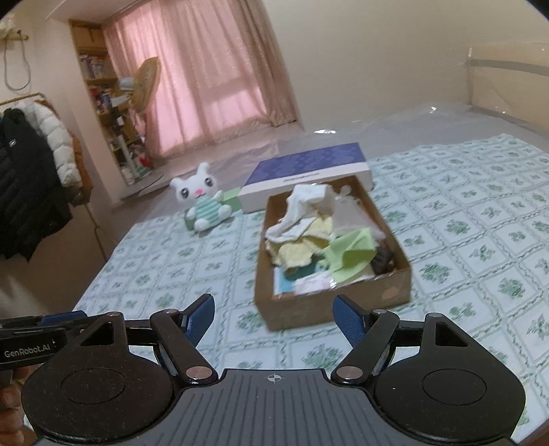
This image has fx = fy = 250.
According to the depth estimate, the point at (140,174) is 1.87 m from the camera.
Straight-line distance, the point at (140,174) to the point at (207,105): 0.82 m.
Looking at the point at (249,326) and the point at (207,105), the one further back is the point at (207,105).
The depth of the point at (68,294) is 1.22 m.
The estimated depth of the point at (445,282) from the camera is 0.32 m.
